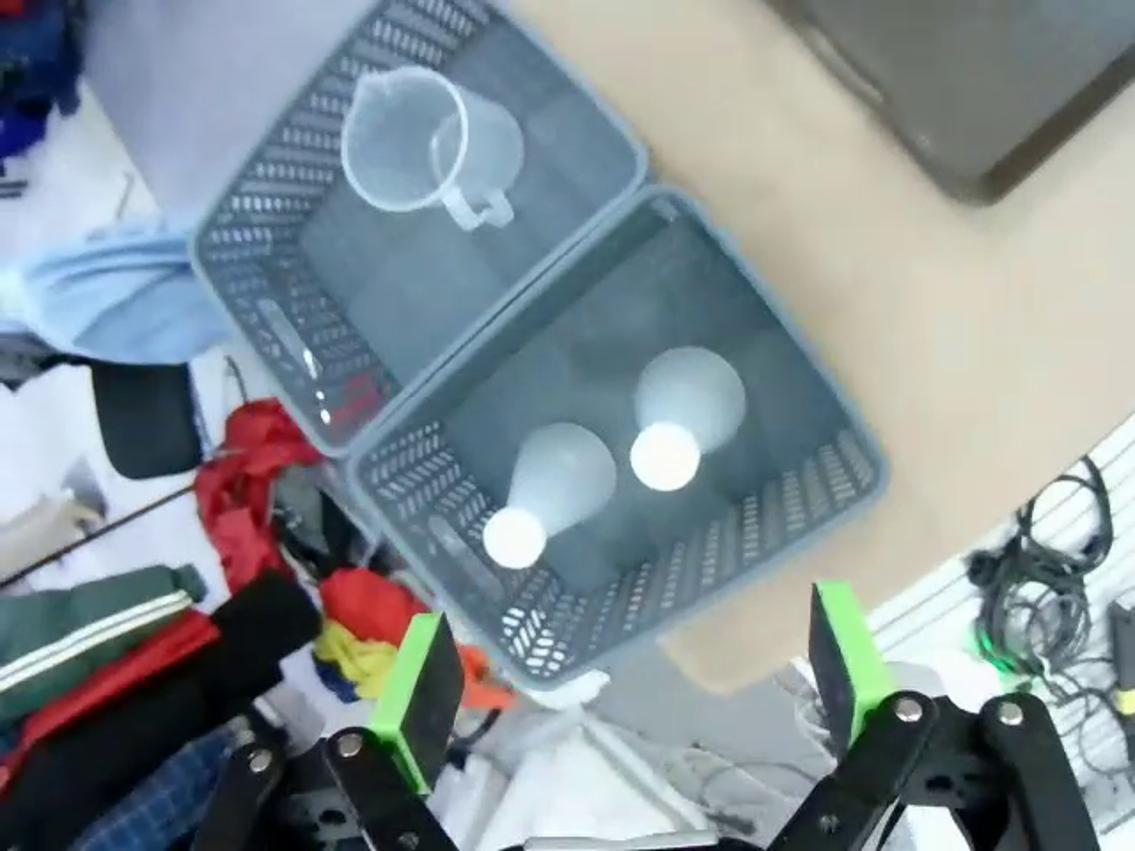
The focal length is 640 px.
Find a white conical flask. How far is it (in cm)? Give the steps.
Location: (564, 474)
Edges: (514, 467), (573, 526)
Size in pixels = sqrt((573 - 514)^2 + (526 - 467)^2) = 83 px
Actual size ≈ 6.1 cm
Depth = focal length * actual size / size in pixels = 640 * 6.1 / 83 = 47.0 cm
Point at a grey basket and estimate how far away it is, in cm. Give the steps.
Location: (657, 282)
Edges: (443, 601), (787, 321)
Size in pixels = sqrt((787 - 443)^2 + (601 - 321)^2) = 444 px
Actual size ≈ 32.3 cm
Depth = focal length * actual size / size in pixels = 640 * 32.3 / 444 = 46.6 cm
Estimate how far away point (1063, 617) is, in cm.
55.0
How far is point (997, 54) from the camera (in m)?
0.341
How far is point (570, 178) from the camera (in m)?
0.460
